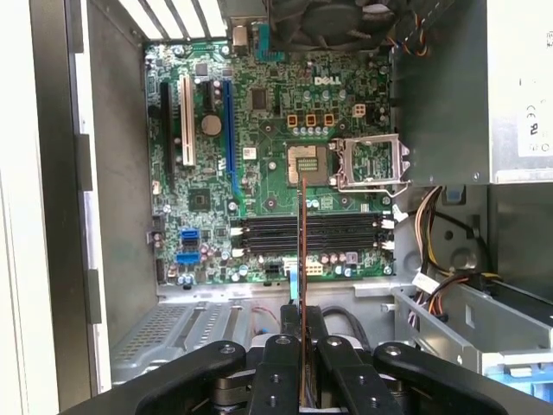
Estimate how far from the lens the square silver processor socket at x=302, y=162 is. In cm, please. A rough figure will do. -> Approximately 34 centimetres.
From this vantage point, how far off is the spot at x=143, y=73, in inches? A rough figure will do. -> 13 inches.
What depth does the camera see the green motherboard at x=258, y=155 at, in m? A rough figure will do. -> 0.34 metres.
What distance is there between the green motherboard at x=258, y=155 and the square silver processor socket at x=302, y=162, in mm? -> Looks like 45 millimetres.
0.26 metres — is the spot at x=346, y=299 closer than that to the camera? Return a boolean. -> false
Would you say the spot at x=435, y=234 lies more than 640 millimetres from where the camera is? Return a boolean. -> false
